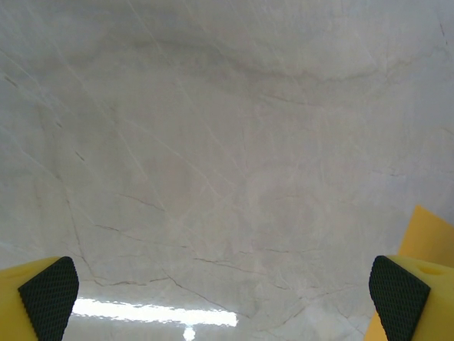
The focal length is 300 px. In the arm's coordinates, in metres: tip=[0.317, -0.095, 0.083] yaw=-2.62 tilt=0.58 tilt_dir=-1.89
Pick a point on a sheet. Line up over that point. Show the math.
Sheet: at (439, 237)
Where the gripper would land: (164, 218)
Error right in the picture ≈ 0.232 m
Error up in the picture ≈ -0.046 m
Picture right, in the arm's axes = (cos(yaw), sin(yaw)) = (cos(-2.62), sin(-2.62)) = (-0.867, -0.498)
Picture up, in the arm's axes = (-sin(yaw), cos(yaw)) = (0.498, -0.867)
Move = error right · picture right + error up · picture up = 0.232 · (-0.867, -0.498) + (-0.046) · (0.498, -0.867) = (-0.224, -0.076) m
New position = tip + move = (0.317, -0.095) + (-0.224, -0.076) = (0.093, -0.171) m
Distance to move = √((-0.224)² + (-0.076)²) = 0.237 m
Lined up before the move (within 0.02 m)? 0.237 ≥ 0.02, so no
